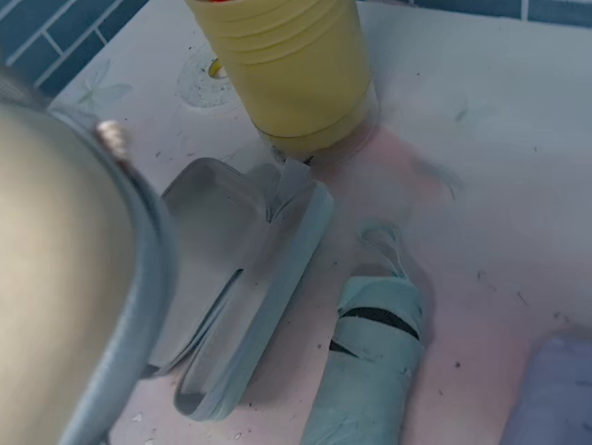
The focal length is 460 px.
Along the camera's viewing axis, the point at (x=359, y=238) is 37 cm out.
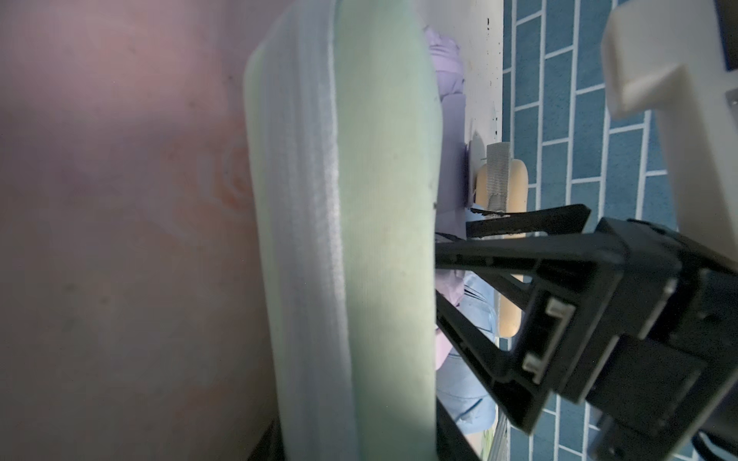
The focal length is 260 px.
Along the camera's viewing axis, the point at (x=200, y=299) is 7 cm out.
